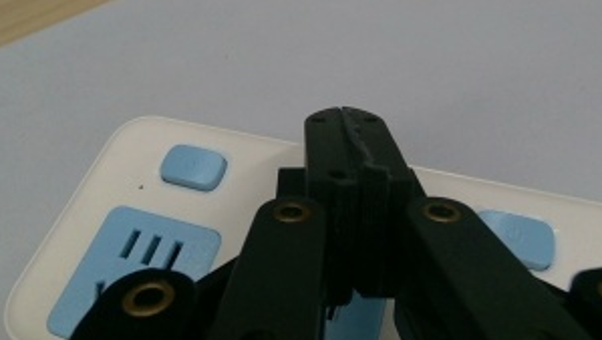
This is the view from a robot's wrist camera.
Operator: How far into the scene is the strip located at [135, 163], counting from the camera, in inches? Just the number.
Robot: 5.1
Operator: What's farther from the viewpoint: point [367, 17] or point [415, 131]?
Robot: point [367, 17]
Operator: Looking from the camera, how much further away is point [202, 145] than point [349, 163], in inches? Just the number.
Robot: 1.6
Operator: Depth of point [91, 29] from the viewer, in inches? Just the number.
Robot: 8.4
